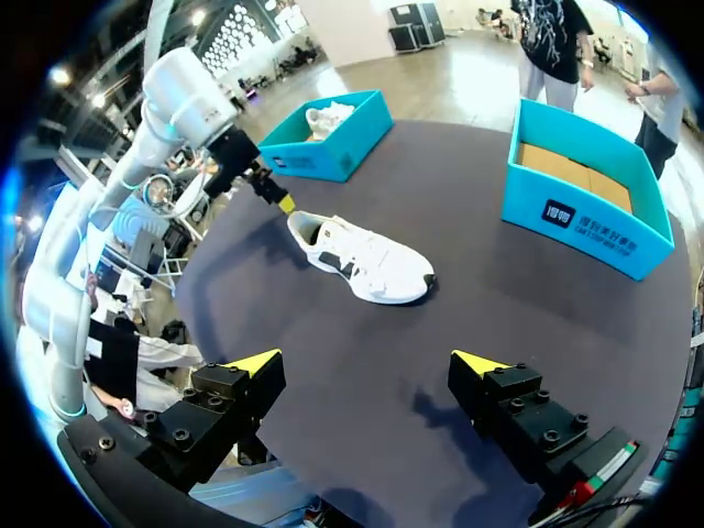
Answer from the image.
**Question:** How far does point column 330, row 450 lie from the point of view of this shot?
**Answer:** 317 mm or so.

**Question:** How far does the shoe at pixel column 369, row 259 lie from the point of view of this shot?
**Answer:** 381 mm or so.

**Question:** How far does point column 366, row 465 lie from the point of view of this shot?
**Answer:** 287 mm or so.

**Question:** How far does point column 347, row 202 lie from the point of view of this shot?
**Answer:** 559 mm or so.

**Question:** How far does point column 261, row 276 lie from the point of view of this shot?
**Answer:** 558 mm or so.

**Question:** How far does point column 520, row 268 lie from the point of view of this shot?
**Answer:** 344 mm or so.

